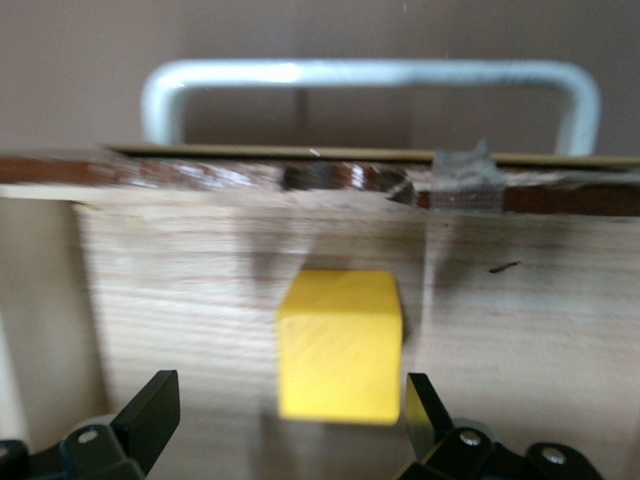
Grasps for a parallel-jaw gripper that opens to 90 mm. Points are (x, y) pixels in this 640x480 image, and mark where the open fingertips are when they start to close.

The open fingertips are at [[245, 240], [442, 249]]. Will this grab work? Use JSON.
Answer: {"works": false, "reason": "misses"}

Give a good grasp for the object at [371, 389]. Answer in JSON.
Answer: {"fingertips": [[268, 329], [420, 336]]}

